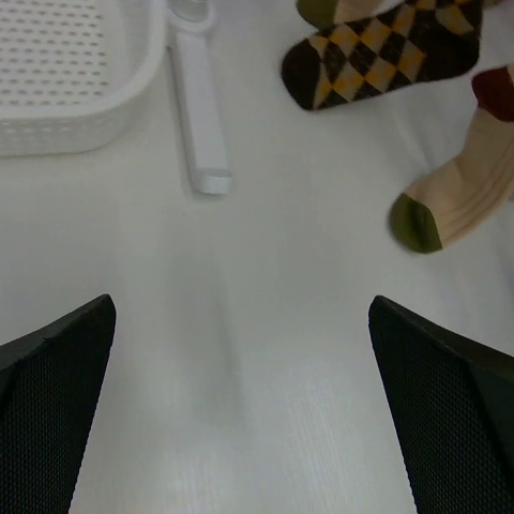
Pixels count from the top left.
**Should a hand pushing the argyle sock at (425, 40) toward the gripper rest on its left side, camera's view? Answer in JSON.**
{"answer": "no"}

**If the gripper is at the image centre, which way, right or left, must it move in the image to get away from the white perforated basket at (13, 77)? Answer in JSON.**
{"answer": "right"}

**If an object sitting exactly at the photo's centre swapped places with the argyle sock at (425, 40), which way would the argyle sock at (425, 40) move, left or right? Answer in JSON.**
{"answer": "left"}

